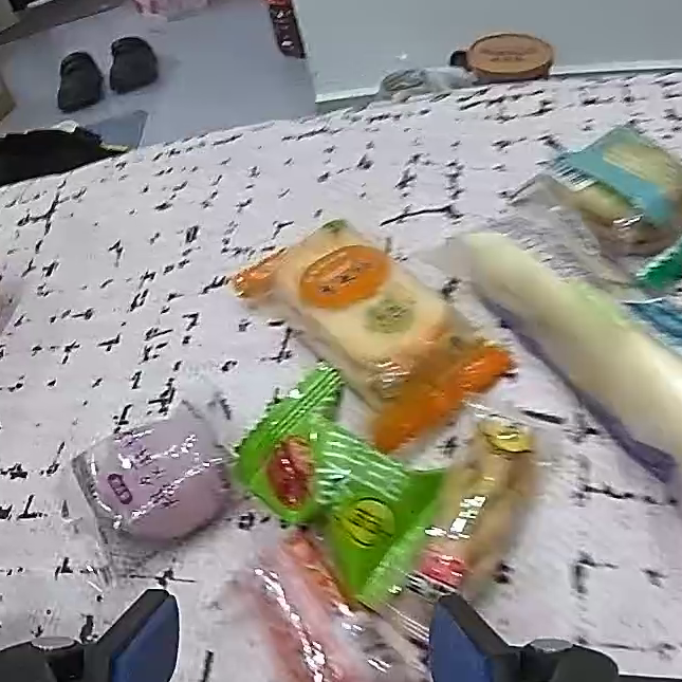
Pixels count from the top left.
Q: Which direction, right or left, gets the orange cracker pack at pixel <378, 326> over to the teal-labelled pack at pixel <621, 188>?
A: right
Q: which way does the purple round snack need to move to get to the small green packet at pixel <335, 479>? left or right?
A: right
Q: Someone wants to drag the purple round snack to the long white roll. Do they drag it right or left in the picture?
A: right
